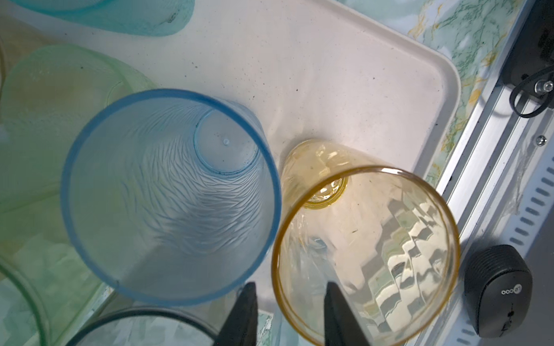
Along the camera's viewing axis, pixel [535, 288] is 29.7 cm out.
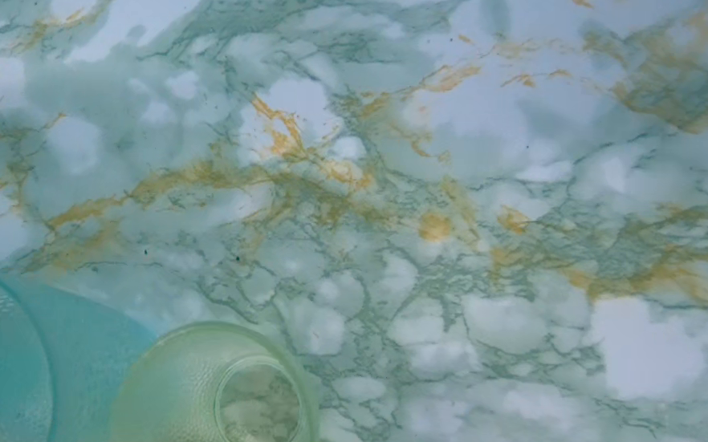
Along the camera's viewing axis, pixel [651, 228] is 25.8 cm out.
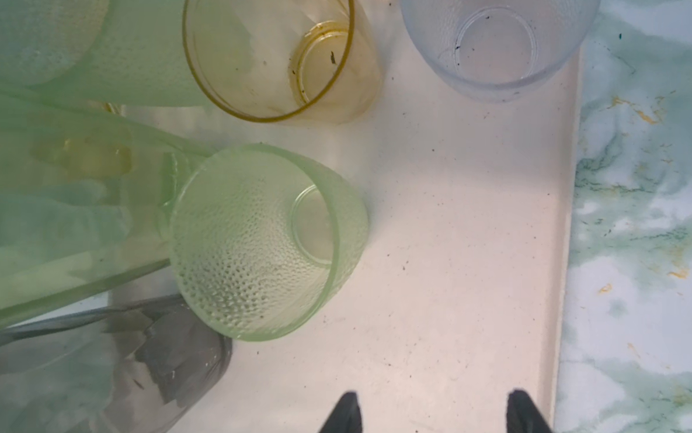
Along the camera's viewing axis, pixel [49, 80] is 17.0 cm out.
